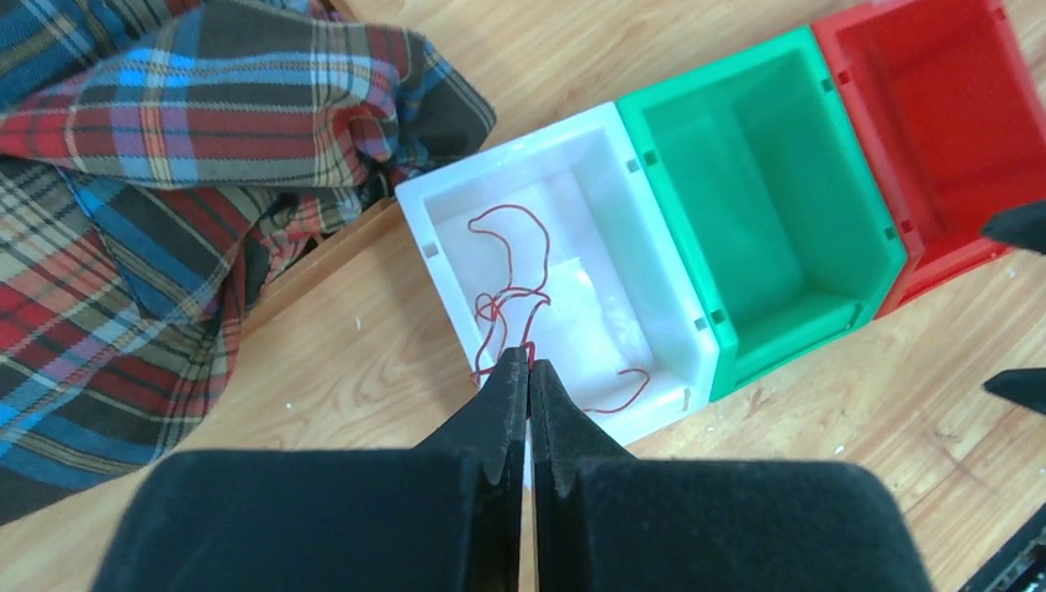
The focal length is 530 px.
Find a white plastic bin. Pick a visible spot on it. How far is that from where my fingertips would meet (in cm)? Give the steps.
Where the fingertips would meet: pixel (529, 368), depth: about 14.9 cm
White plastic bin: pixel (619, 323), depth: about 34.9 cm
Ahead = object depth - fingertip depth = 34.9 - 14.9 = 20.0 cm
Right of the fingertips: about 5.8 cm
Down from the fingertips: about -0.4 cm
Total distance = sqrt(ahead^2 + right^2 + down^2) = sqrt(20.0^2 + 5.8^2 + (-0.4)^2) = 20.8 cm
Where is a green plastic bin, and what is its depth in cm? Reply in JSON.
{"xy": [775, 212], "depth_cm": 36.4}
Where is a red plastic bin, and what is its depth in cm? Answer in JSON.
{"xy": [935, 85], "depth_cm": 35.0}
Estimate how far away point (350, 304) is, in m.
0.329
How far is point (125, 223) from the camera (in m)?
0.186
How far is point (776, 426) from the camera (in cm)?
36.3
